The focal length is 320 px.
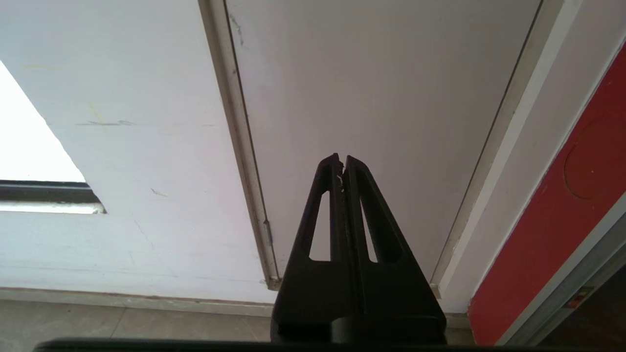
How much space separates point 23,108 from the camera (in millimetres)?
754

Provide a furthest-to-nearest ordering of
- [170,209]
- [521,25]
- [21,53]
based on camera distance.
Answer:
[170,209], [21,53], [521,25]

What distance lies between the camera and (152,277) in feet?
3.570

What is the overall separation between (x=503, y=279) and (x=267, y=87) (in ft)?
2.434

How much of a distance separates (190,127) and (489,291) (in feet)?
2.881

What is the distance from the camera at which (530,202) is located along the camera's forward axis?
69.9 centimetres

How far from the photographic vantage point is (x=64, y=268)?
1.098m

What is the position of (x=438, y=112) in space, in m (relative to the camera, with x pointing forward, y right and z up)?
(0.625, 0.244, 0.133)

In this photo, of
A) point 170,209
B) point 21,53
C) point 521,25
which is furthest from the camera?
point 170,209

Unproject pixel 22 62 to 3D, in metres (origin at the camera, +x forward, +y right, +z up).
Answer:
(0.594, -0.543, 0.221)

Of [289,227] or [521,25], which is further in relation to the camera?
[289,227]

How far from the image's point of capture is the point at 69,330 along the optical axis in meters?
1.170

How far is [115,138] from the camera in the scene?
69.4 cm

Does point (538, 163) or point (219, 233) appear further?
point (219, 233)

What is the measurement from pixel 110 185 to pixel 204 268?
0.383 m

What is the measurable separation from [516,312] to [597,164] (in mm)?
402

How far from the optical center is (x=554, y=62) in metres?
0.515

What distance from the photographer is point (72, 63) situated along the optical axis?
0.587m

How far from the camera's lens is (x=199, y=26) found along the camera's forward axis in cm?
52.5

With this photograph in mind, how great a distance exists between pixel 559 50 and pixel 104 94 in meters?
0.810

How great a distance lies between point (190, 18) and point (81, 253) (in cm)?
89.6

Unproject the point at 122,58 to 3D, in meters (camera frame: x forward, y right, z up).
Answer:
(0.572, -0.346, 0.220)
